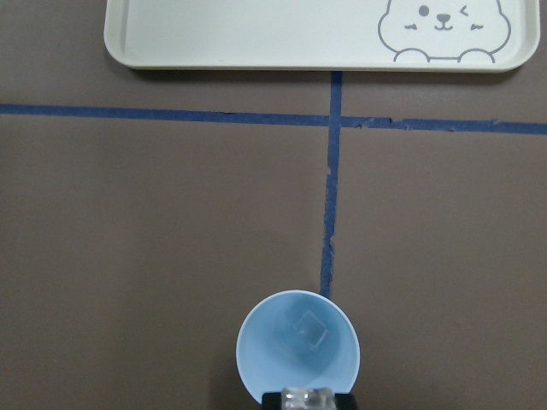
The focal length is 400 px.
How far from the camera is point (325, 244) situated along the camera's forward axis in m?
0.335

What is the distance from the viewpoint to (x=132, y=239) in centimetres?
35.0

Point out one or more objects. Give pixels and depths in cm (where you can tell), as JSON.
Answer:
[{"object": "clear ice cube", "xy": [309, 397]}, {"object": "cup", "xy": [297, 355], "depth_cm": 31.7}]

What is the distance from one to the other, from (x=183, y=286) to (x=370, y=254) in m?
0.162

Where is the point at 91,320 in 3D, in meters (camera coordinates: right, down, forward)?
(-0.159, 0.102, 0.344)

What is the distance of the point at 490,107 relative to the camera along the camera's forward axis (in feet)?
1.102

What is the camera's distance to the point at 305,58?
1.156 feet

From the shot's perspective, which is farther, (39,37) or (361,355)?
(39,37)

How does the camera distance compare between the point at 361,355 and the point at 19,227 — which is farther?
the point at 19,227

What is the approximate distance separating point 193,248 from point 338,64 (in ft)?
0.668

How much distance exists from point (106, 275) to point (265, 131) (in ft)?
0.621

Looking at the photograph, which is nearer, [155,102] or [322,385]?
[322,385]

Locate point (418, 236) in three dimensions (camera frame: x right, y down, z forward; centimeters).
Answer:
(12.0, 2.7, 32.9)

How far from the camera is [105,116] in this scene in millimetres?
365

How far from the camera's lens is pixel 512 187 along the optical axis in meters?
0.327

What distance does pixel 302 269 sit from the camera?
334 mm

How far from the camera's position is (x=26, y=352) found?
1.134ft

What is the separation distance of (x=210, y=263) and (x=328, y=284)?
102 mm
